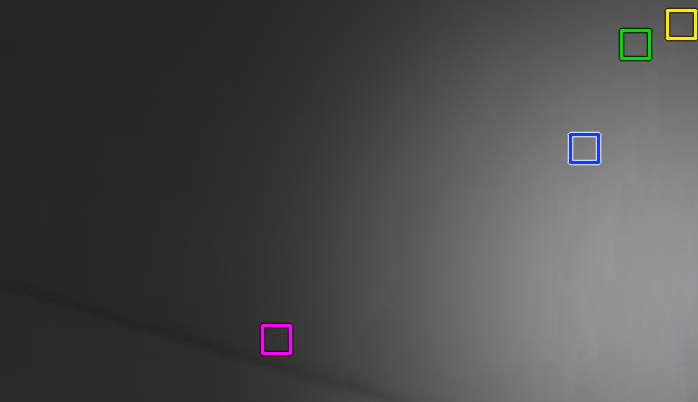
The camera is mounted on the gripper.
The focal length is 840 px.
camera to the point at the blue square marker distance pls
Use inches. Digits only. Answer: 21.0
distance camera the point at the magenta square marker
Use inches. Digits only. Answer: 22.7
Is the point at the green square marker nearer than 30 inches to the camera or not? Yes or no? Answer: Yes
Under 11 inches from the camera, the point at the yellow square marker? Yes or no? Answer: No
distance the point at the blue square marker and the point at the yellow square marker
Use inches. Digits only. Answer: 3.4
